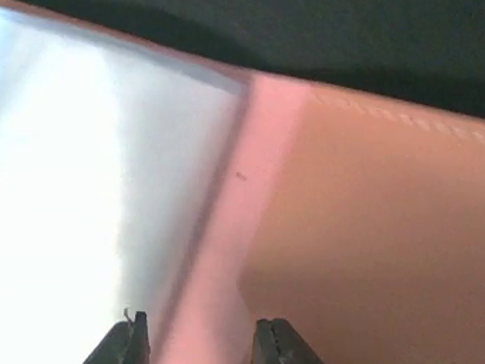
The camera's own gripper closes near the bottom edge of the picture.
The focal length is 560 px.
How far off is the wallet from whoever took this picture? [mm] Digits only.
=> 86
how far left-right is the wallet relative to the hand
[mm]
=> right by 39
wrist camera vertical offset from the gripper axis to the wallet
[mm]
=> up by 20
